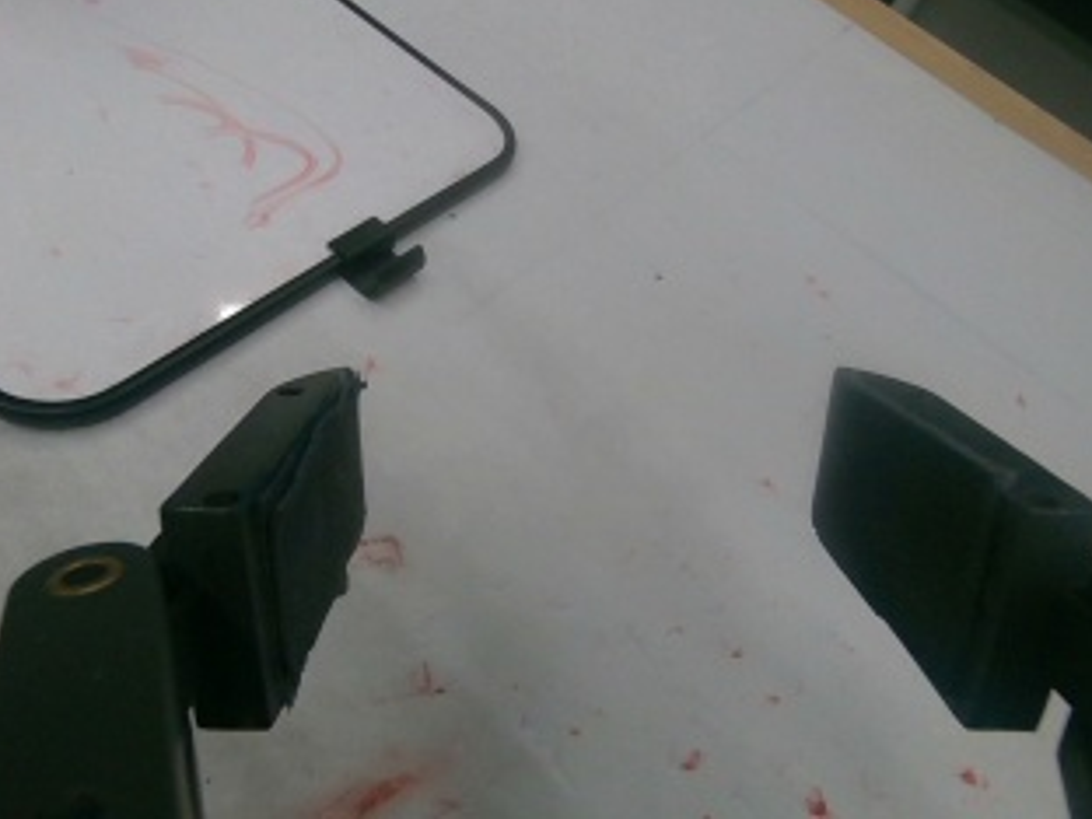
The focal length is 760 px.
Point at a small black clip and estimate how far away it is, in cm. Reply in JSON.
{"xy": [376, 267], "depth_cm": 18.7}
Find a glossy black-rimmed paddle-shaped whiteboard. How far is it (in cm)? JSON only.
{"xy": [92, 152], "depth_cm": 18.3}
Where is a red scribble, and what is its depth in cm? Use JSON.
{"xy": [379, 547], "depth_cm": 15.3}
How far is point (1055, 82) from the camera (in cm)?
133.8
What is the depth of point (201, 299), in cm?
17.0
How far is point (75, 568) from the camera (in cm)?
7.0
